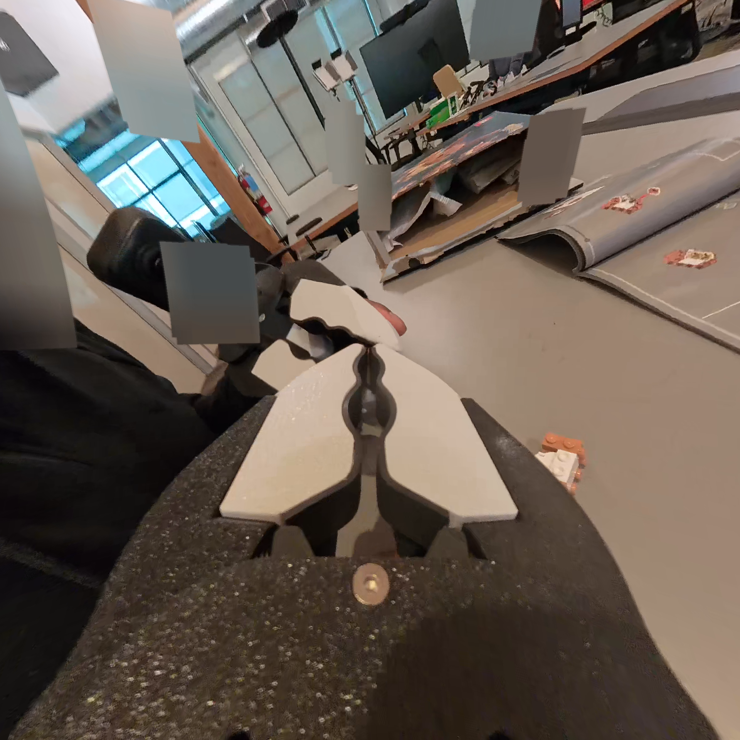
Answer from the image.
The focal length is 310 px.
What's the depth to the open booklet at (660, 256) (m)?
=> approx. 0.22 m
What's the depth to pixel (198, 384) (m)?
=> approx. 3.10 m
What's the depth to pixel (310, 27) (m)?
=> approx. 4.74 m
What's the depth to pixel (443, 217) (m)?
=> approx. 0.52 m
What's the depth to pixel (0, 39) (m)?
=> approx. 2.61 m
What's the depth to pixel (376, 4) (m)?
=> approx. 4.83 m
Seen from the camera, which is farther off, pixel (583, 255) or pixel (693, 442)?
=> pixel (583, 255)
